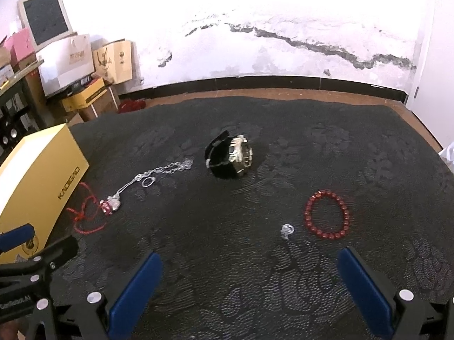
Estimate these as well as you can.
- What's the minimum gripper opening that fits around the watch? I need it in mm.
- ~67 mm
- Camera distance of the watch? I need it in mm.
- ~276 mm
